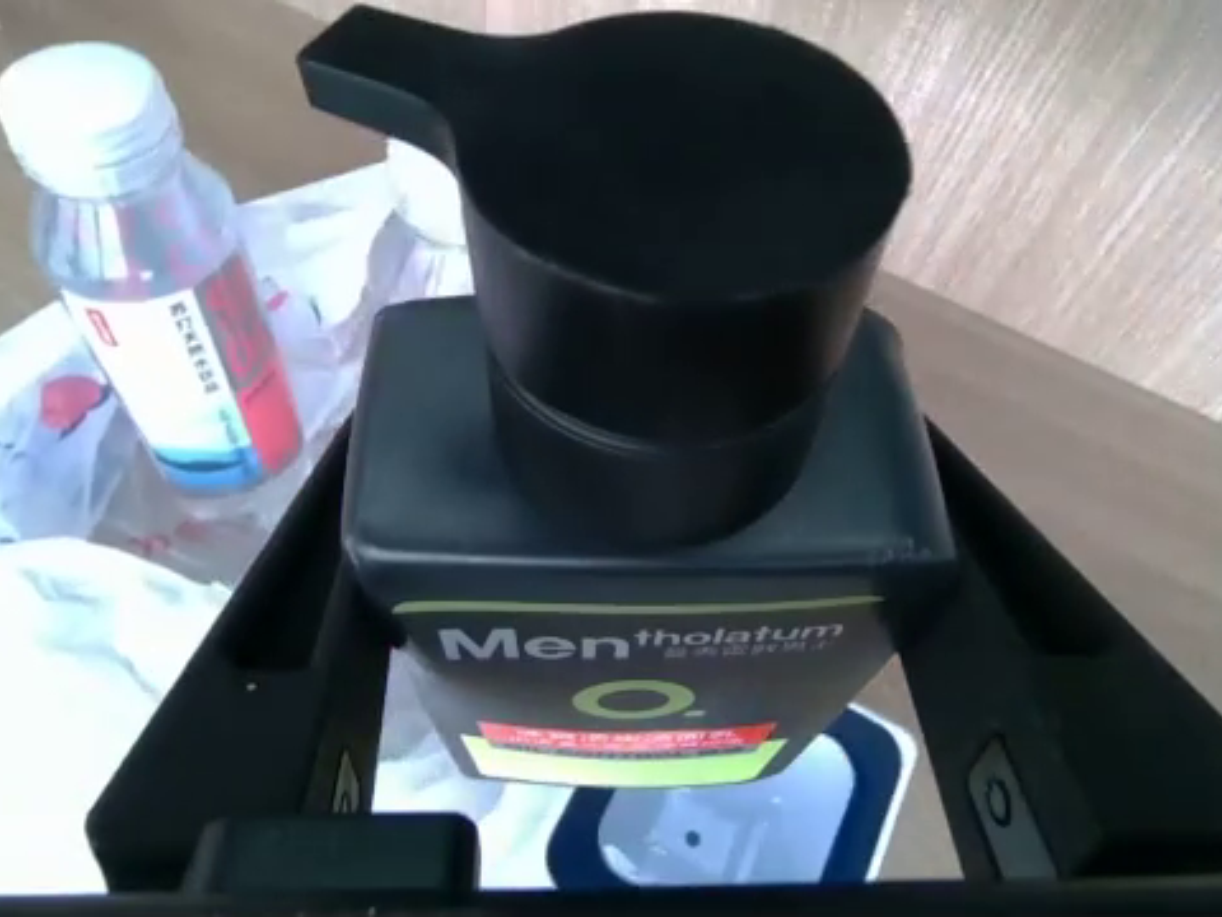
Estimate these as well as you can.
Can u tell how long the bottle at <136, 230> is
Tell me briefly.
Maybe 0.135 m.
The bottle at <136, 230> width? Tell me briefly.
Probably around 0.047 m.
